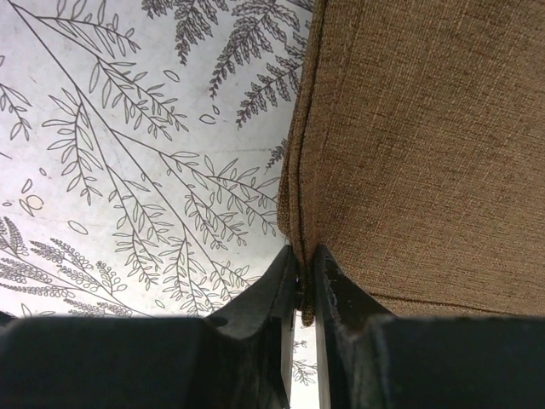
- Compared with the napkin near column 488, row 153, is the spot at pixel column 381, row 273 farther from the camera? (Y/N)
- Y
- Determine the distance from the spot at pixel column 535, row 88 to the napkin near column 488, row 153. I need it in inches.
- 1.0 inches
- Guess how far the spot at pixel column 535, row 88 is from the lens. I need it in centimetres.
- 11.2 centimetres
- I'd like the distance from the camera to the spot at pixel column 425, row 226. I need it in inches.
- 5.5 inches
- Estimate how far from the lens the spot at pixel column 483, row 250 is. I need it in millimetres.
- 145 millimetres
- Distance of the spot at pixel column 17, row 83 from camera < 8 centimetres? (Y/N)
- N
